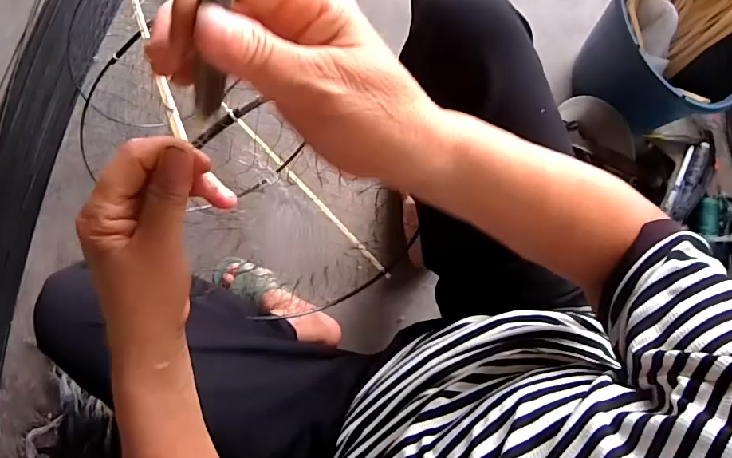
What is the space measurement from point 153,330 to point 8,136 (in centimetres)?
84.5

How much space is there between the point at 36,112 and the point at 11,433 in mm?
670

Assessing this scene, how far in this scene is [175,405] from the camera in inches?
10.66

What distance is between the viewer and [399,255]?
30.43 inches

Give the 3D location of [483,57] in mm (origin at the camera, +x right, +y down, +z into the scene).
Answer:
(99, -135, 376)

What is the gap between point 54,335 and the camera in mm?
372

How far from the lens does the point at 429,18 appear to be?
0.386 metres

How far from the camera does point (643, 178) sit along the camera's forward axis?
2.099 feet

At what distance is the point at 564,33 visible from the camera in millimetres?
800

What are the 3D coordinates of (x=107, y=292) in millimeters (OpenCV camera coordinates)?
(-131, 36, 228)

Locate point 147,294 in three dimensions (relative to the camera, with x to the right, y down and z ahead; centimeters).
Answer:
(-10.8, 3.6, 22.9)

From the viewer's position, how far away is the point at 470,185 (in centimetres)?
23.7

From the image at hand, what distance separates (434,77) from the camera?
382mm

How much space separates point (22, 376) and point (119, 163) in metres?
0.850

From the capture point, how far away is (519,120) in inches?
14.82
